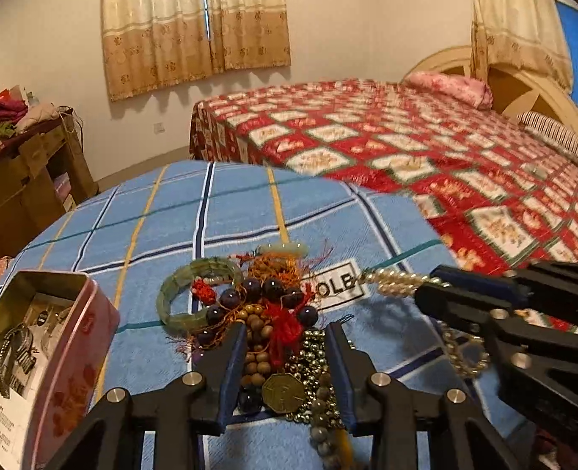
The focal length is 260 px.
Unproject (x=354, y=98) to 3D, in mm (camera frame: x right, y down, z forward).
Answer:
(254, -535, 895)

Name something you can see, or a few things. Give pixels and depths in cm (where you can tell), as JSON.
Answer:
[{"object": "blue checked cloth", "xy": [205, 208], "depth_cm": 27.2}, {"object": "pink tin", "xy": [49, 364]}, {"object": "green jade bangle", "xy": [193, 288]}, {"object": "bronze coin pendant", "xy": [284, 393], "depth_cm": 11.7}]

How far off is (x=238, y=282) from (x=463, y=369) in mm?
157

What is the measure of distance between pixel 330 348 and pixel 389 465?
0.061 meters

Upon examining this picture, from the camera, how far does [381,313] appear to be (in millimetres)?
158

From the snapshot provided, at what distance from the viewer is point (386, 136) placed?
0.466 m

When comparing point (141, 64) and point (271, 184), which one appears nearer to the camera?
point (271, 184)

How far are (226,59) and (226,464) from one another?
6.954ft

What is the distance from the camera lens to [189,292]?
0.623ft

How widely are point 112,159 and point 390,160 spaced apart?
2.148 m

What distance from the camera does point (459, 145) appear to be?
0.509 meters

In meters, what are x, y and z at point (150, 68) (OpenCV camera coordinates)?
(-0.999, -1.264, 1.435)

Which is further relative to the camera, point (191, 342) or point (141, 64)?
point (141, 64)

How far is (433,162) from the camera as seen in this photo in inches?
13.77

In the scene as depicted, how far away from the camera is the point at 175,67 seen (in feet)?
4.995

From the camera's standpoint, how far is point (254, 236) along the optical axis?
0.233 metres

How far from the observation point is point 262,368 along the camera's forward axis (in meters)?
0.123

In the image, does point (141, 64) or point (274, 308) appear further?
point (141, 64)
